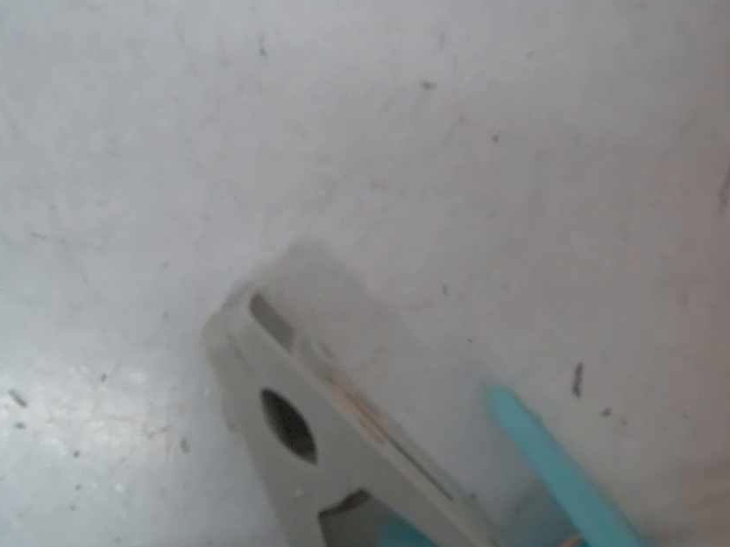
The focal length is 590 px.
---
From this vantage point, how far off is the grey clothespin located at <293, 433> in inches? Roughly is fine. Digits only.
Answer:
3
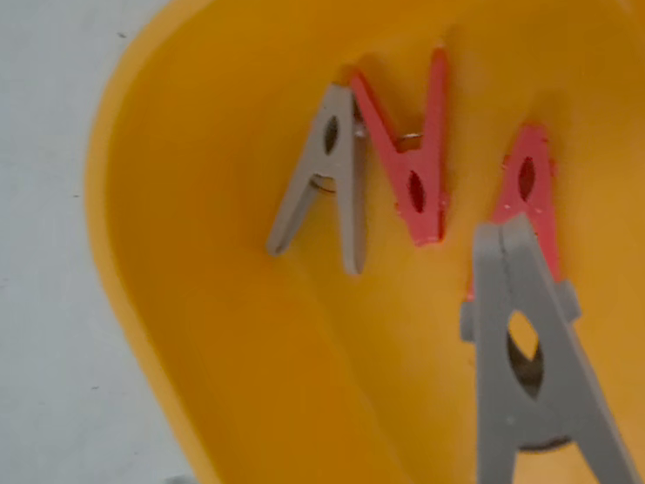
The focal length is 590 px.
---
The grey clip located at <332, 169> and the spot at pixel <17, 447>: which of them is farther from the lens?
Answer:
spot at pixel <17, 447>
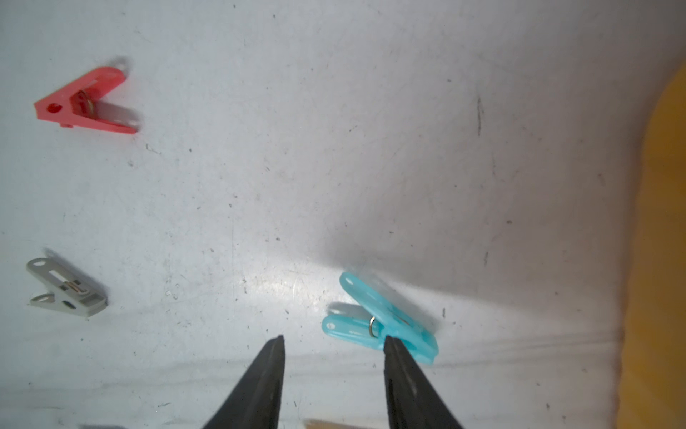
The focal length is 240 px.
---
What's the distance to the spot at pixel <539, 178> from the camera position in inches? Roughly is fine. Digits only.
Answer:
4
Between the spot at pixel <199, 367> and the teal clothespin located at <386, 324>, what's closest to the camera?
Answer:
teal clothespin located at <386, 324>
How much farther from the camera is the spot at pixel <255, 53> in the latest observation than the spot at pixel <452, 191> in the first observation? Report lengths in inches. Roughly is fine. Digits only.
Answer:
1
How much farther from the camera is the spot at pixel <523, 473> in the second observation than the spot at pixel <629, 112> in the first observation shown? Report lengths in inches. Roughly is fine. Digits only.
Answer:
4
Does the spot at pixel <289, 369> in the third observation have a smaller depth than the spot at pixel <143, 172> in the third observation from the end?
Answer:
nope
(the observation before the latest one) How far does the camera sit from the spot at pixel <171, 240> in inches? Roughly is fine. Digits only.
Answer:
7
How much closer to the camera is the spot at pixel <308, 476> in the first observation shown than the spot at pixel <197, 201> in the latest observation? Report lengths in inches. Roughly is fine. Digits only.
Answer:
2
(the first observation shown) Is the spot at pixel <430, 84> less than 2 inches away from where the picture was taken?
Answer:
nope
